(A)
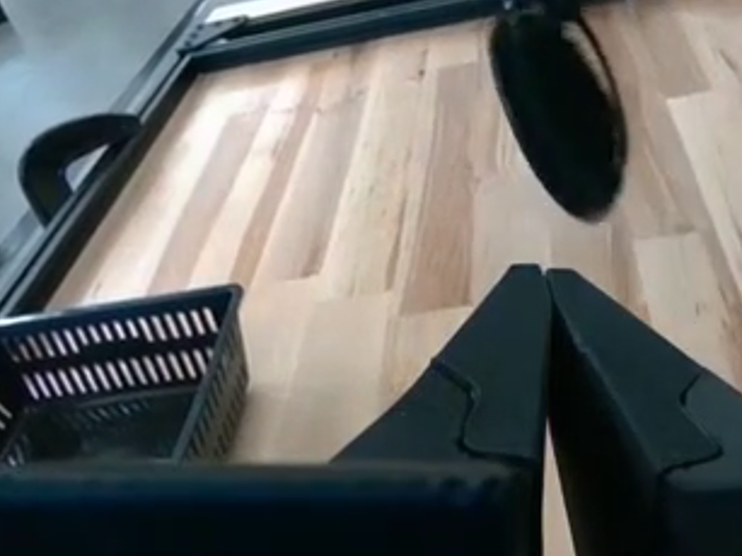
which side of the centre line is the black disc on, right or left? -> right
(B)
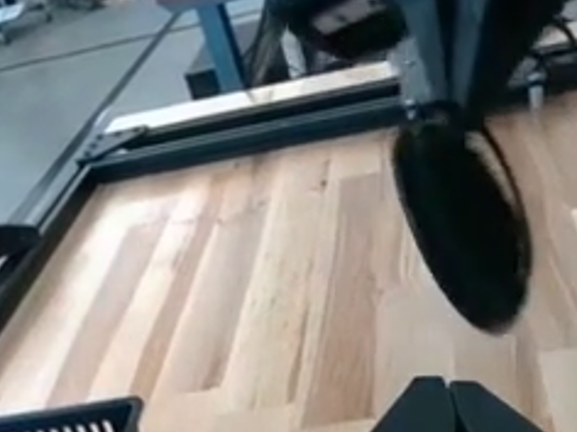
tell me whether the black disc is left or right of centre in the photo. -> right
